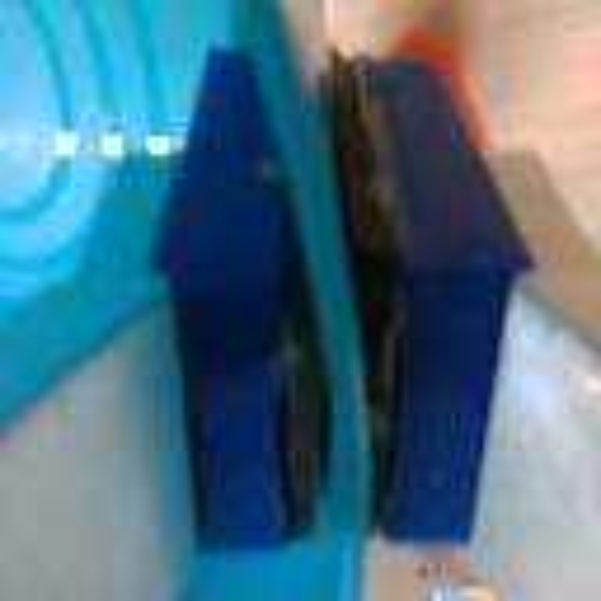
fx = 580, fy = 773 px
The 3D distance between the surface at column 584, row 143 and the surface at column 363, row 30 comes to 13.5 centimeters.
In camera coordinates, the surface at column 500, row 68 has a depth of 31.1 centimeters.
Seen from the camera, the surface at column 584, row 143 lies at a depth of 33.0 centimeters.
